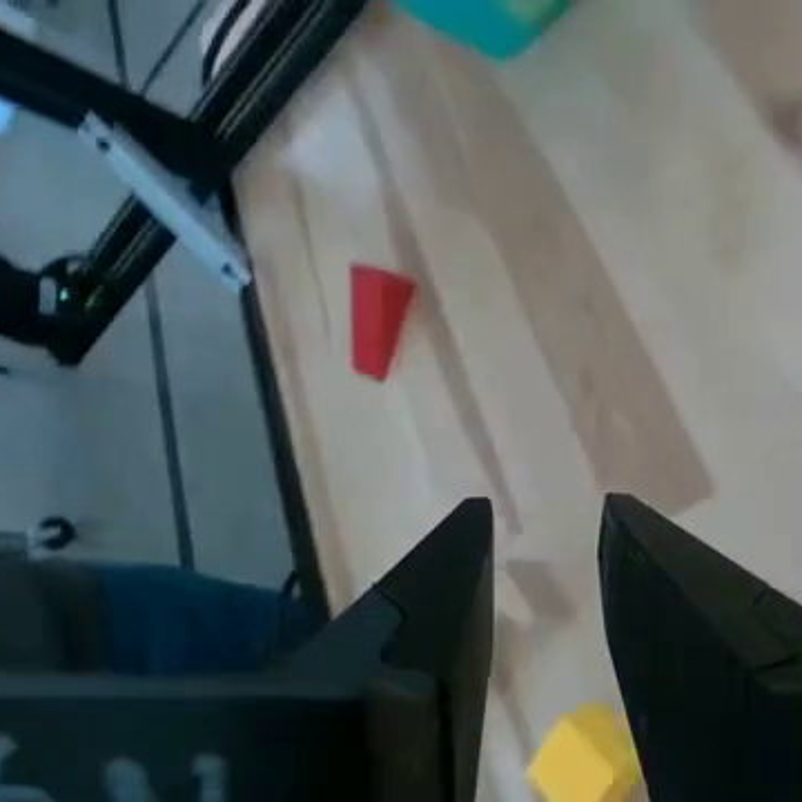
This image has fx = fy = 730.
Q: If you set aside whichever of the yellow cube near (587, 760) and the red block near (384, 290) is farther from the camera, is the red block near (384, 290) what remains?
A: no
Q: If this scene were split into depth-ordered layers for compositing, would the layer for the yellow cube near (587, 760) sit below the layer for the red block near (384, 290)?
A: no
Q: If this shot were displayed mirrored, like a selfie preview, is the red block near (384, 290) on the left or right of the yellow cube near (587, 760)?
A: right
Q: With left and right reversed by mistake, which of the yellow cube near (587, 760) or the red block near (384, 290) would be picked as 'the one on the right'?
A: the red block
